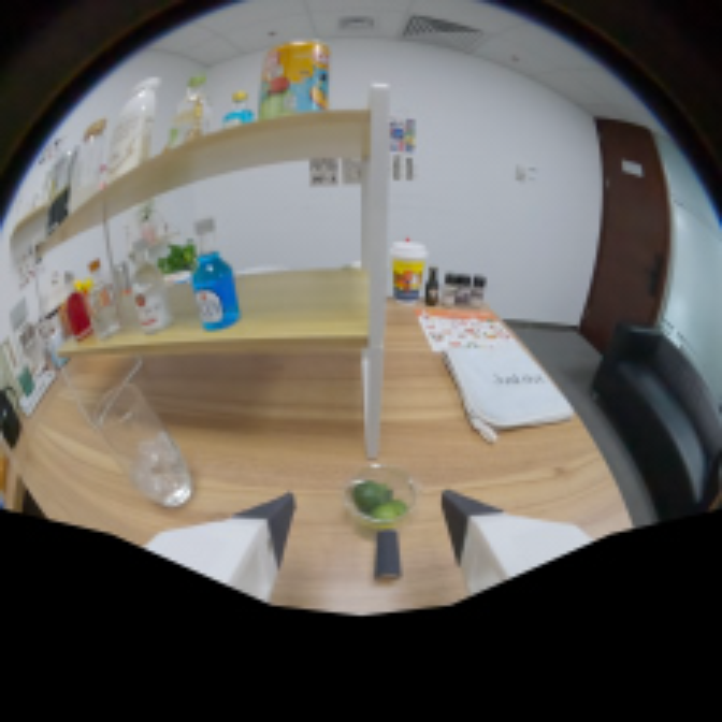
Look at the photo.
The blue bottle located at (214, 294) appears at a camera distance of 210 millimeters.
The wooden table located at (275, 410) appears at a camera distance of 373 millimeters.
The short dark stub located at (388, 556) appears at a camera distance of 177 millimeters.
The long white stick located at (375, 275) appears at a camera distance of 188 millimeters.
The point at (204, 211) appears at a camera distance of 1658 millimeters.
